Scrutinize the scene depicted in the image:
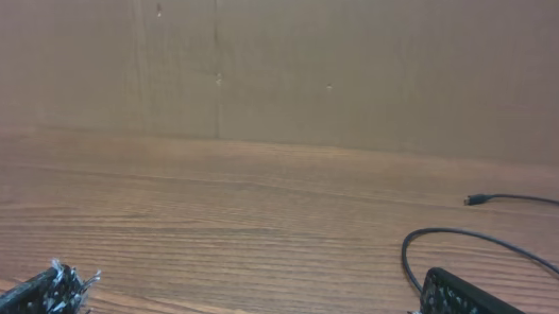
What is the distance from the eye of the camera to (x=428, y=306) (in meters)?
0.095

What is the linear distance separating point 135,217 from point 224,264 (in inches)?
5.57

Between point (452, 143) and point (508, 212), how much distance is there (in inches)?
6.84

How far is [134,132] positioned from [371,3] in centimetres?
48.1

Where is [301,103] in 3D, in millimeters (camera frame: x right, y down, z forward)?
(37, -94, 608)

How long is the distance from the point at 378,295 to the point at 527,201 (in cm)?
30.9

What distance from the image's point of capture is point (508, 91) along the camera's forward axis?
0.570 metres

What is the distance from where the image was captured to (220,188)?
1.601 ft

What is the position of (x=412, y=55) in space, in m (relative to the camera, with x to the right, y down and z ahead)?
(0.210, -0.161, 0.560)

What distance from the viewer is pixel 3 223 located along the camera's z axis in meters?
0.391

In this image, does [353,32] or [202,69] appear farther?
[202,69]

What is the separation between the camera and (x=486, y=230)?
42.9cm

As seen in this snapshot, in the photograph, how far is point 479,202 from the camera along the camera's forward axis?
0.484 metres

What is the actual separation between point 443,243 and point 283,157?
275 mm

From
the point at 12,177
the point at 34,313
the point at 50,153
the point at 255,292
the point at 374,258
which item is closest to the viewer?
the point at 34,313

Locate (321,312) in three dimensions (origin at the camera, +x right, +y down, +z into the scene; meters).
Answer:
(0.037, 0.138, 0.308)

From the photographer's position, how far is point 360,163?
578 millimetres

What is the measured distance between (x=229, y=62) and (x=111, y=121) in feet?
0.885

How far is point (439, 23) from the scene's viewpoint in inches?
21.16

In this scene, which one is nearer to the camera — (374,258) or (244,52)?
(374,258)

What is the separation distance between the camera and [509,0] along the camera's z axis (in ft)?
1.696

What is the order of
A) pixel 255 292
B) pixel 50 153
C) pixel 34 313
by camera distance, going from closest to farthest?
pixel 34 313, pixel 255 292, pixel 50 153
